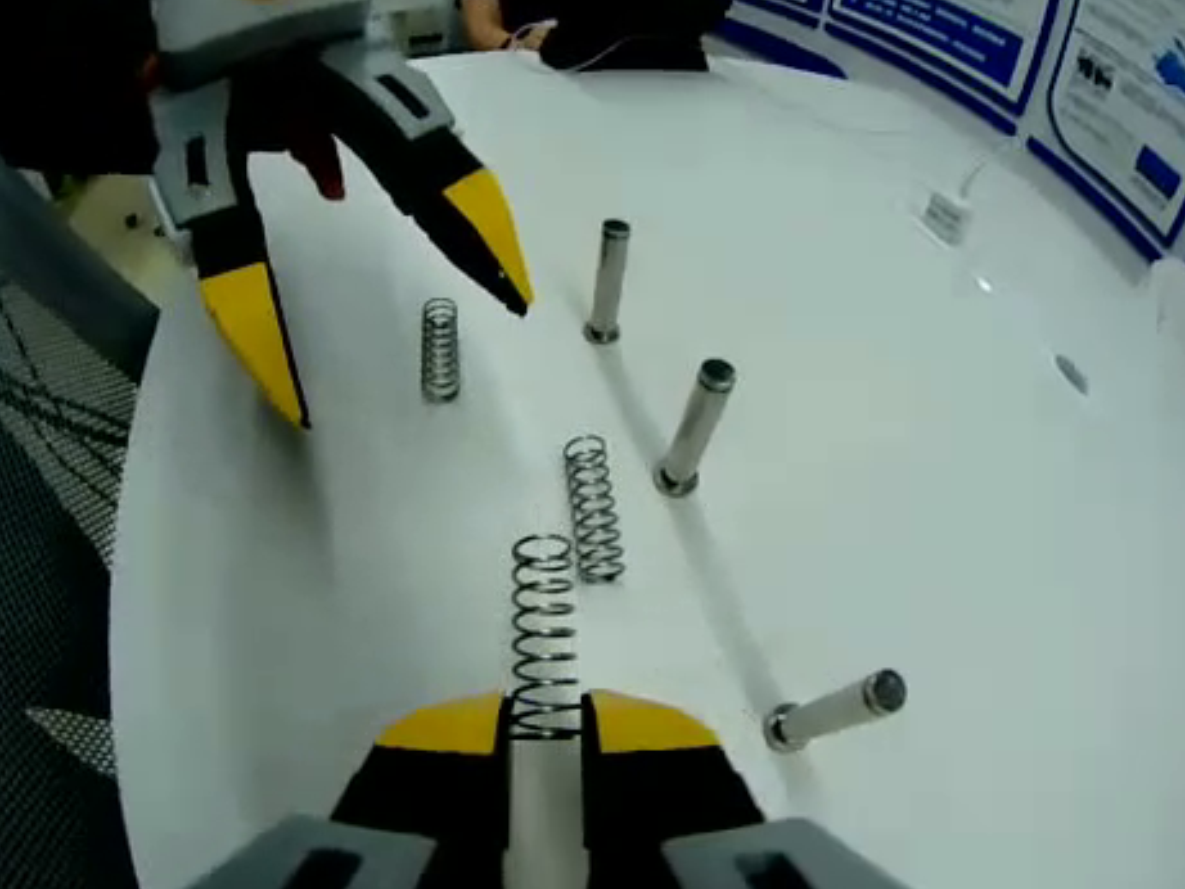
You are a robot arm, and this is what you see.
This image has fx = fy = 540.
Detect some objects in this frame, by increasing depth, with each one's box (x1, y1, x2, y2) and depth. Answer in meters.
silver metal pin: [763, 668, 907, 753], 0.097 m
silver metal pin: [655, 360, 735, 498], 0.187 m
silver metal pin: [584, 218, 630, 344], 0.233 m

